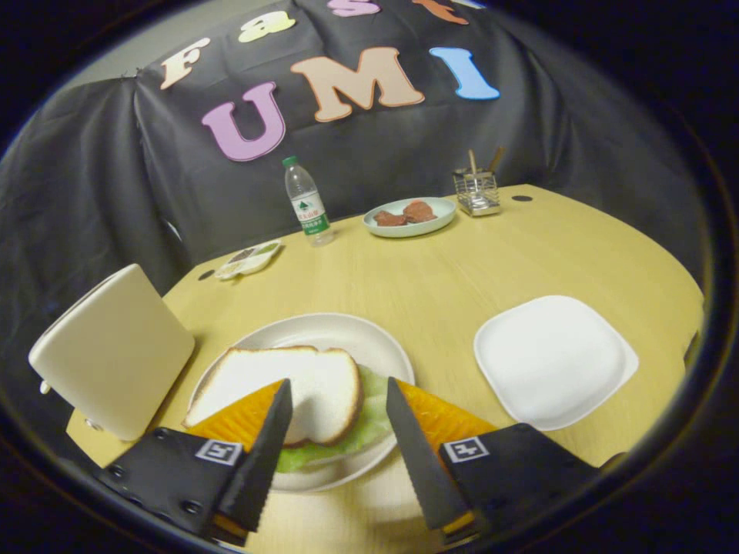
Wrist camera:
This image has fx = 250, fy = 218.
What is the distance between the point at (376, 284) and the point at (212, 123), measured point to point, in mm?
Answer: About 966mm apart.
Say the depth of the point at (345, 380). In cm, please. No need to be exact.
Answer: Approximately 17cm.
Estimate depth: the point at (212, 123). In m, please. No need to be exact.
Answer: Roughly 0.65m from the viewpoint.
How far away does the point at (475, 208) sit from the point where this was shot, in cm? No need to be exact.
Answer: Its depth is about 50cm.
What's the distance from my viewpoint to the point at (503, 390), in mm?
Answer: Roughly 158mm.
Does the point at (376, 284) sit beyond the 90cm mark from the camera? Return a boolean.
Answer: false
